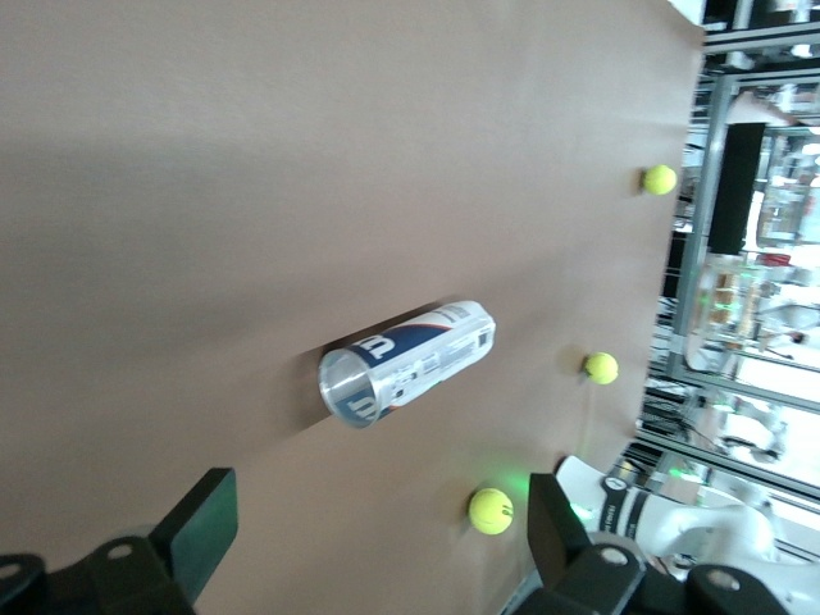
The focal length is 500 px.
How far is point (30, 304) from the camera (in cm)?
28.3
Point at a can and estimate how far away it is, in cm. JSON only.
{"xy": [368, 378], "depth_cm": 43.1}
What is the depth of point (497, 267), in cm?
69.9
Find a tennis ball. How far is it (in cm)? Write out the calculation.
Position in the image: (491, 506)
Endpoints: (491, 488), (491, 534)
Size in pixels = 534 - 488 = 46 px
Actual size ≈ 6.6 cm
Distance = focal length × actual size / size in pixels = 500 × 6.6 / 46 = 71.7 cm
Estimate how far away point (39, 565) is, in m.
0.098
